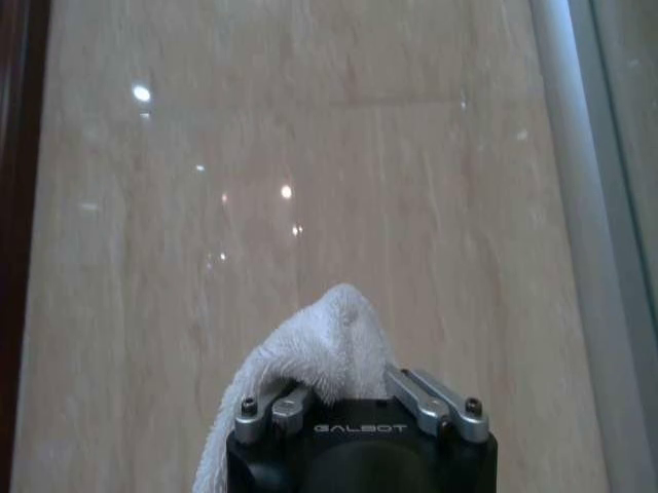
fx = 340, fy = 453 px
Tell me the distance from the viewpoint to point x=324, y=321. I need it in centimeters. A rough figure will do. Approximately 17 cm.
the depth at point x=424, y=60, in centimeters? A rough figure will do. Approximately 39 cm.
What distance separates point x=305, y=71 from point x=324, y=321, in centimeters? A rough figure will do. Approximately 29 cm.
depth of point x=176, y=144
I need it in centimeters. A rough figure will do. Approximately 37 cm.
